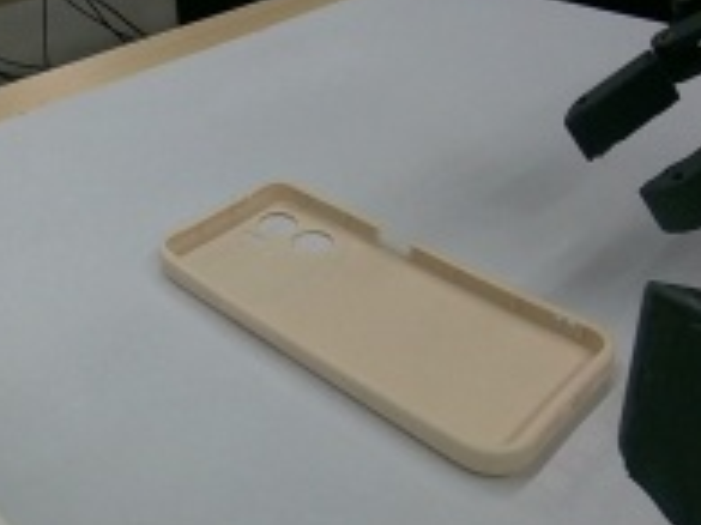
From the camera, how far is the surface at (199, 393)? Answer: Roughly 264 millimeters from the viewpoint.
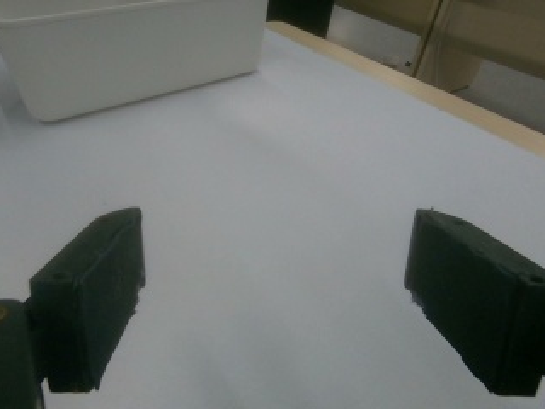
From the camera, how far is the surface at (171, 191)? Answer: Roughly 281 millimeters from the viewpoint.
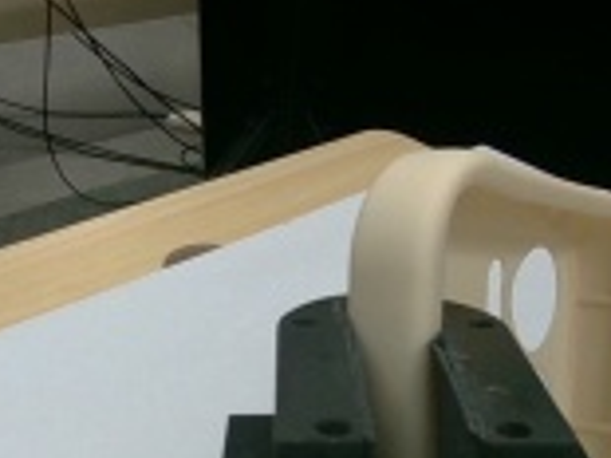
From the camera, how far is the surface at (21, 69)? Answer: Roughly 2207 millimeters from the viewpoint.
